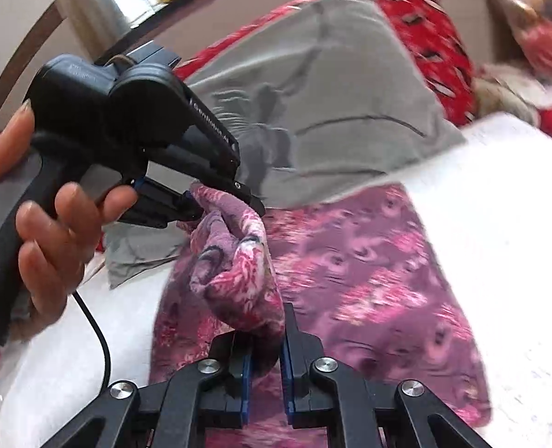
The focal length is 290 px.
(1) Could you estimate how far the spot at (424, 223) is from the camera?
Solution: Looks like 26.3 cm.
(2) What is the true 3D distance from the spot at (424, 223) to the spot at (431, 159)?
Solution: 13.6 cm
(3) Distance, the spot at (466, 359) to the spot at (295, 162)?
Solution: Just about 30.2 cm.
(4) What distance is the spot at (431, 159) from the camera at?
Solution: The depth is 34.5 cm.
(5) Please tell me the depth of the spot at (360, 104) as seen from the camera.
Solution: Approximately 33.9 cm.
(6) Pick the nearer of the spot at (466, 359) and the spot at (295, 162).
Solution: The spot at (466, 359) is nearer.
